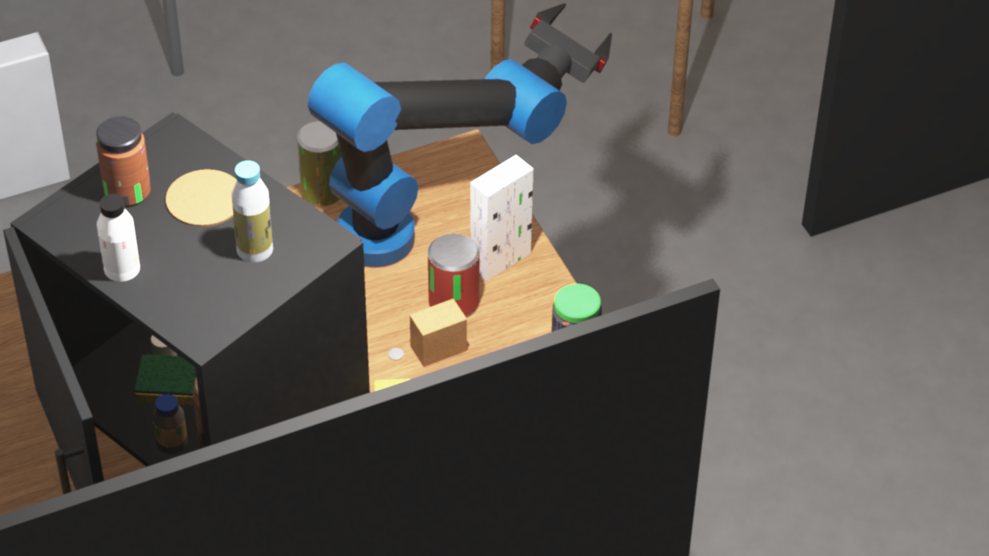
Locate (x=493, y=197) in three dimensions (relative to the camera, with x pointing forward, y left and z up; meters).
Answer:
(3.386, 0.002, 0.114)

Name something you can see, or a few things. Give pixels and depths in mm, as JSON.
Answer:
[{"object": "sponge", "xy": [164, 379], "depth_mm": 3319}, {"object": "bottle", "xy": [117, 239], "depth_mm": 2994}]

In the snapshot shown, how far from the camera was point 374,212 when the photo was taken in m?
3.425

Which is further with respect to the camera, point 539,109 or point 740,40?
point 740,40

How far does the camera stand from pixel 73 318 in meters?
3.313

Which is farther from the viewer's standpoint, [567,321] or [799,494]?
[799,494]

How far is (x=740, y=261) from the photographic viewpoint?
4.714m

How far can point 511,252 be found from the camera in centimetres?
350.5

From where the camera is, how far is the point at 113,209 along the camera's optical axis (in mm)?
2968

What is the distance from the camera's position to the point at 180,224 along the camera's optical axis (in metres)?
3.120

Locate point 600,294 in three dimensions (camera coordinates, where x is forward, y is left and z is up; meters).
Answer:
(4.651, -0.207, -0.032)

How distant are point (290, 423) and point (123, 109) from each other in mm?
2259

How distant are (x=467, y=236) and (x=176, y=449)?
516 mm

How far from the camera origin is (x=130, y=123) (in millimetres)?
3086

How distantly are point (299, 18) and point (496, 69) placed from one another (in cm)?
180.5

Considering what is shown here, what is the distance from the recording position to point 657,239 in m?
4.753

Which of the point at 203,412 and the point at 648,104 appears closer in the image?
the point at 203,412

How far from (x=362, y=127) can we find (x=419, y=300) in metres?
0.317
